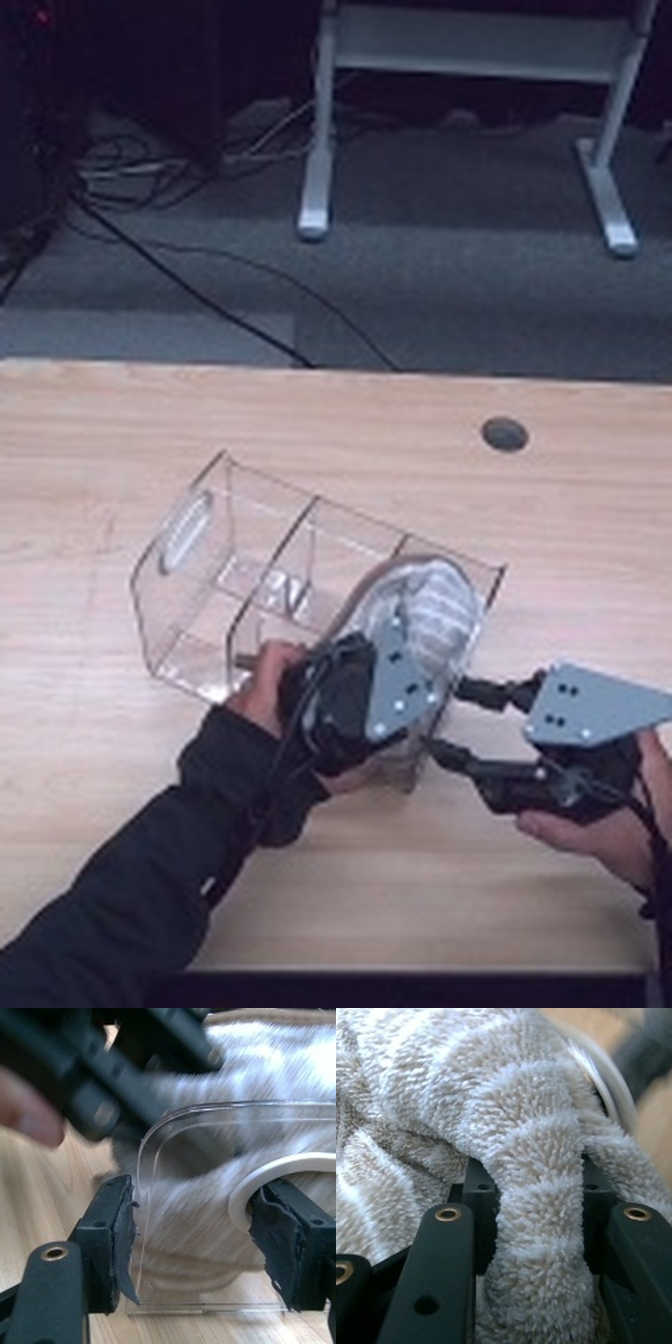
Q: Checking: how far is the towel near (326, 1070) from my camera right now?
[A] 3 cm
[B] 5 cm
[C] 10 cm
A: [C]
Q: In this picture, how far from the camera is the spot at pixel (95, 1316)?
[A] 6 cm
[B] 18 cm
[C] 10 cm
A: [B]
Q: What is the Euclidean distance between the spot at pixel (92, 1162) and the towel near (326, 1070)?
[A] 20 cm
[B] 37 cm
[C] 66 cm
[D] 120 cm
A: [A]
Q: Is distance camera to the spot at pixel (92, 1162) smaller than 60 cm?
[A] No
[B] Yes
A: [B]
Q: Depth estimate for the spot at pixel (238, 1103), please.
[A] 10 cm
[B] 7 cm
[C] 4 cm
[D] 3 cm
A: [A]
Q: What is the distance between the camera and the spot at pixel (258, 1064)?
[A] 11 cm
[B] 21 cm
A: [A]
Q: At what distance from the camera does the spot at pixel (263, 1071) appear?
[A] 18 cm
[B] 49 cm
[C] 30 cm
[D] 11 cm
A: [D]
